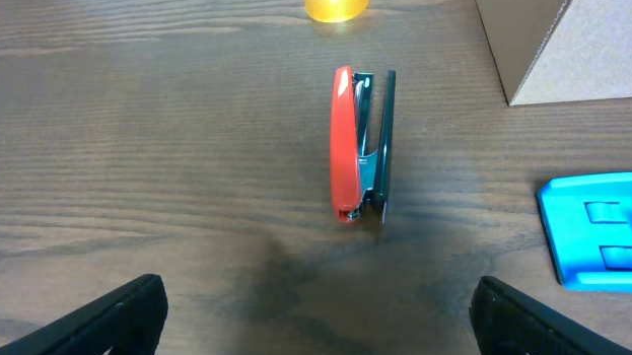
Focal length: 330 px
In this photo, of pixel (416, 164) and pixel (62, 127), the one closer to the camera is pixel (416, 164).
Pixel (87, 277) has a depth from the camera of 0.192 m.
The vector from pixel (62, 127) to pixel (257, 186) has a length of 0.174 m.
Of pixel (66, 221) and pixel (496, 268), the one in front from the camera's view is pixel (496, 268).
